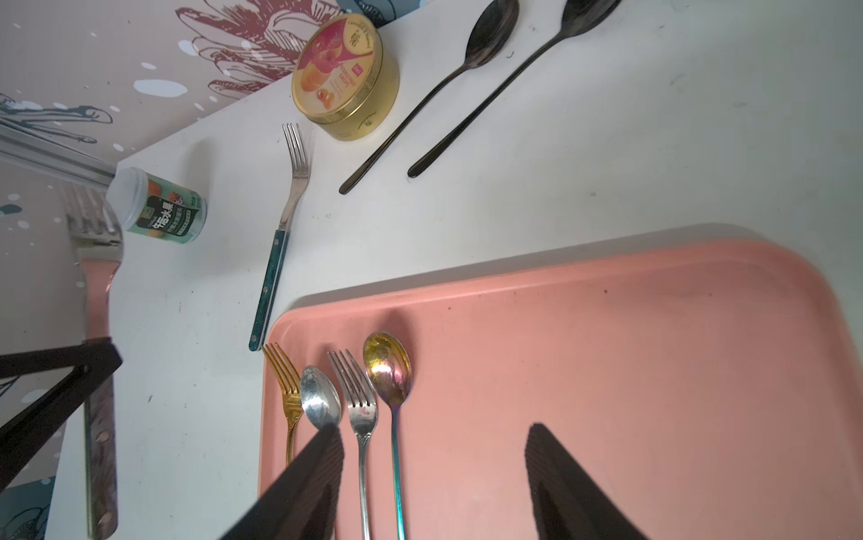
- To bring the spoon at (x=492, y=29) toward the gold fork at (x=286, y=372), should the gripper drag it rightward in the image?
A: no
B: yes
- A
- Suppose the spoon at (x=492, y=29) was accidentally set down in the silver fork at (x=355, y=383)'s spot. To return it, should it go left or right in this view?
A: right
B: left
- A
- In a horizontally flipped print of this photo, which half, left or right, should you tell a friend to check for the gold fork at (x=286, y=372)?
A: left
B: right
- B
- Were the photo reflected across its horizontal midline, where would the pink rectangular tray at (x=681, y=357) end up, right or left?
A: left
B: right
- B
